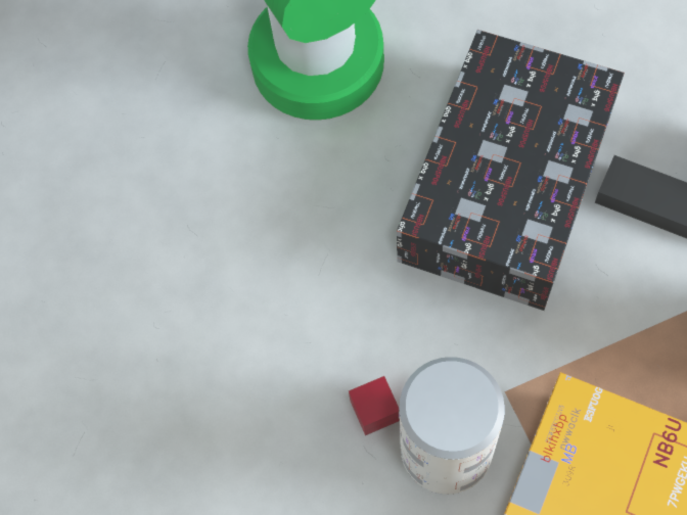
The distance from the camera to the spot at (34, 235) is 910 mm.
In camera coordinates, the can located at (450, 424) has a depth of 709 mm.
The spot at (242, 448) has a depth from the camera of 835 mm.
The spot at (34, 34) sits 983 mm from the camera.
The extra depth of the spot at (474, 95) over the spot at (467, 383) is 150 mm.
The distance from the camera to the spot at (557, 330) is 856 mm.
